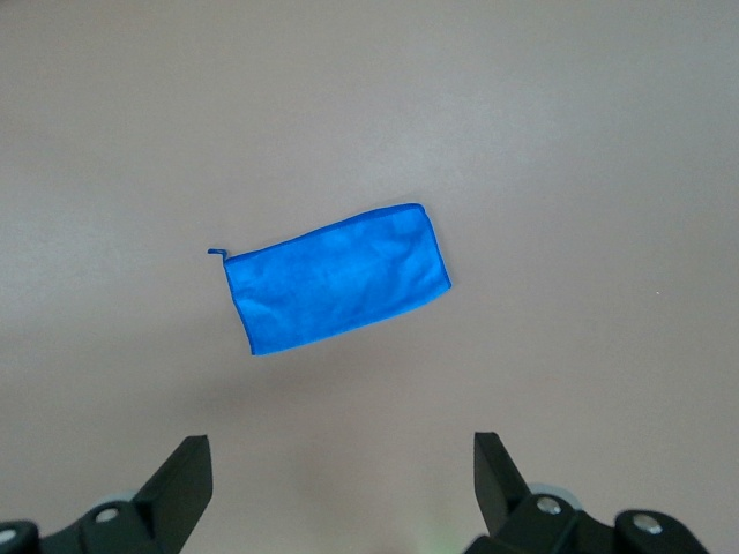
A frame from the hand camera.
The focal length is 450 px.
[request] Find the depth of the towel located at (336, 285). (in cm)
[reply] 63 centimetres.
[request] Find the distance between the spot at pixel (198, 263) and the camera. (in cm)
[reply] 63 centimetres.
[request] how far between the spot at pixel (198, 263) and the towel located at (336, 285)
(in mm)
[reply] 198 millimetres.
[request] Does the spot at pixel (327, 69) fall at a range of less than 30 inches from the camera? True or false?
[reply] True.
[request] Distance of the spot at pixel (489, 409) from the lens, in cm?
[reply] 65 centimetres.
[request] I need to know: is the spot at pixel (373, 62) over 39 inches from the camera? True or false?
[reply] False.
